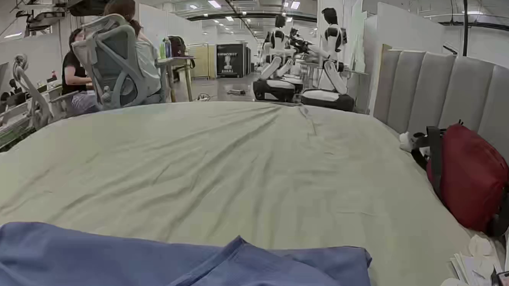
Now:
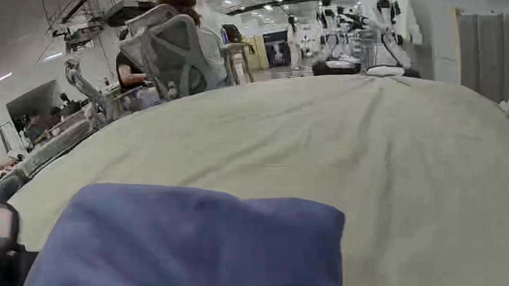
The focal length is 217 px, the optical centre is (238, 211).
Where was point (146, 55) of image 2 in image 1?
[90, 59]
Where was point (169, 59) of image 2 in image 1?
[109, 65]
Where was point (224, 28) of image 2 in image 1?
[170, 39]
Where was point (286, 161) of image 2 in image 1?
[134, 191]
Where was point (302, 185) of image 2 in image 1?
[132, 210]
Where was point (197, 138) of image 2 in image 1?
[96, 162]
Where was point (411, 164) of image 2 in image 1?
[220, 197]
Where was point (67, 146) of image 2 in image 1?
[7, 141]
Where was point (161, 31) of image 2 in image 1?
[107, 38]
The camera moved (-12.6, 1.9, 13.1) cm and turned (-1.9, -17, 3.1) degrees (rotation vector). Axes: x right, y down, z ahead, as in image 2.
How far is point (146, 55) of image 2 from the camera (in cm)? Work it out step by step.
In image 1: (90, 59)
Lens distortion: too large to triangulate
Depth: about 105.0 cm
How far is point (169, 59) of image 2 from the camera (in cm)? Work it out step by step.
In image 1: (109, 65)
Lens distortion: too large to triangulate
Depth: about 107.6 cm
